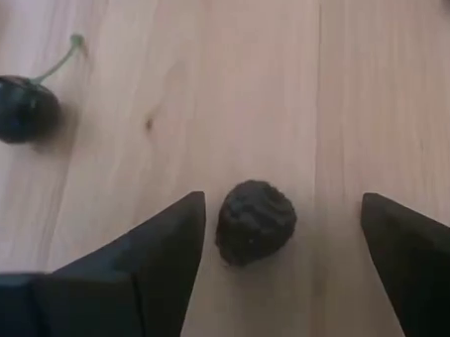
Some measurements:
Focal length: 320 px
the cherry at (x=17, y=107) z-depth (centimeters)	10.9
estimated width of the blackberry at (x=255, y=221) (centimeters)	2.7
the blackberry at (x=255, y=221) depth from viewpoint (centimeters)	9.5
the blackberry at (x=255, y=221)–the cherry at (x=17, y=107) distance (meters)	0.091
